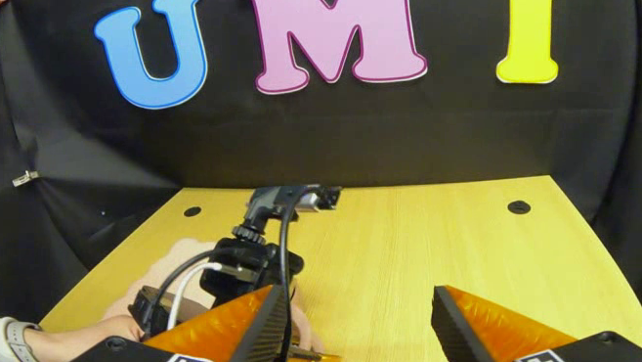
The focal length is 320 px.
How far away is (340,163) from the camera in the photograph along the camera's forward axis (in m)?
0.775

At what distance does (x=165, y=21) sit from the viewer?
582 millimetres

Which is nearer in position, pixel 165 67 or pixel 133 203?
pixel 165 67

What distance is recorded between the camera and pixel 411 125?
2.233 feet

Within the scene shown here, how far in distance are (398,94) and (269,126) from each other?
31.5cm

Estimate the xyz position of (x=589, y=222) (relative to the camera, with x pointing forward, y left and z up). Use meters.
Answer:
(0.755, -0.893, -0.187)

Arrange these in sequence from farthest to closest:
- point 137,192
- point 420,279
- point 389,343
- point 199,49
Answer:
point 137,192 > point 199,49 > point 420,279 > point 389,343

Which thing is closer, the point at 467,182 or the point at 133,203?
the point at 467,182

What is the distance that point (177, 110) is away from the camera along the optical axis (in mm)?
731

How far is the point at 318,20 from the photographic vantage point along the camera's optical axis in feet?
1.838

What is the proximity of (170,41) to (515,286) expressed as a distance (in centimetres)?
93.3

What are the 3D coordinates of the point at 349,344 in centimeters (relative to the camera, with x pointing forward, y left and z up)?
(42.9, -3.8, -29.4)

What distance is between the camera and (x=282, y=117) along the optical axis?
71.5 centimetres

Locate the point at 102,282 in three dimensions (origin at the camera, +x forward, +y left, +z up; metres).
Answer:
(0.610, 0.560, -0.303)

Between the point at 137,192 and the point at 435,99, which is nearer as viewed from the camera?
the point at 435,99

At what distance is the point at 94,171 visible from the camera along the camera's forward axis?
799 mm

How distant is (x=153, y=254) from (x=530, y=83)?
40.09 inches

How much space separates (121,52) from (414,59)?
2.379 feet

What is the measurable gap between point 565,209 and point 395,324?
515mm

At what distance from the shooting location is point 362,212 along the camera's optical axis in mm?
749

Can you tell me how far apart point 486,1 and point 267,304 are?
69.1cm

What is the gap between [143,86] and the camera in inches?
26.80

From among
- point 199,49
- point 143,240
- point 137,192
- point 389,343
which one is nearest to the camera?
point 389,343
